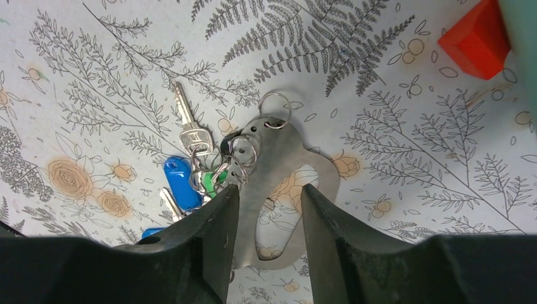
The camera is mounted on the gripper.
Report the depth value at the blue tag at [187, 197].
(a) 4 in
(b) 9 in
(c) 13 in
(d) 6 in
(b)
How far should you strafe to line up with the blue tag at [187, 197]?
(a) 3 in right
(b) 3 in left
(b)
